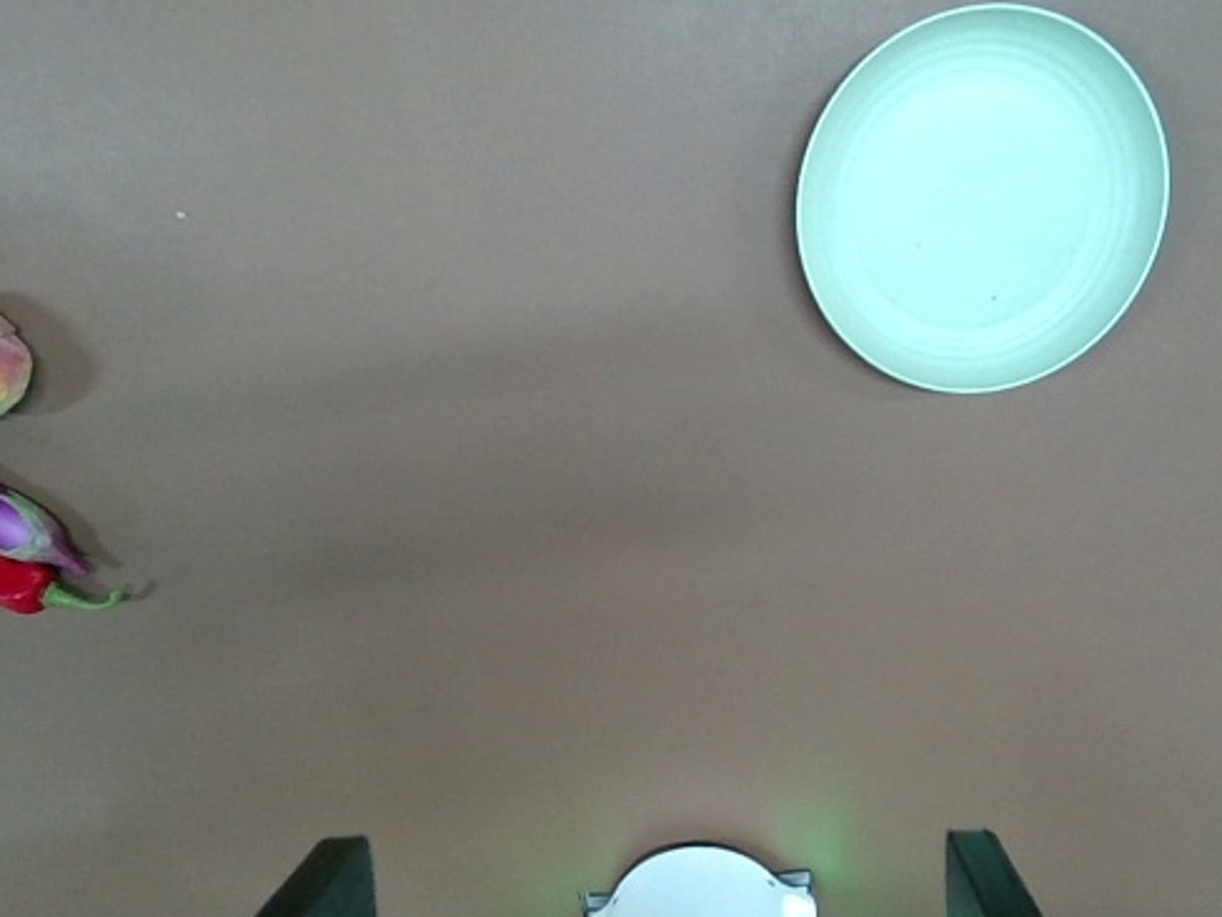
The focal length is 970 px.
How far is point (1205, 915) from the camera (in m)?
0.789
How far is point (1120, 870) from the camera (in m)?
0.772
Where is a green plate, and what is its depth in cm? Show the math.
Location: (980, 194)
Endpoints: (840, 340), (1124, 56)
Size in pixels = √((1124 − 840)² + (340 − 56)²) = 402 px
Real size ≈ 22.6 cm
Distance = focal length × real size ÷ size in pixels = 970 × 22.6 ÷ 402 = 54.5 cm
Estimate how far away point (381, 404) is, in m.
0.634
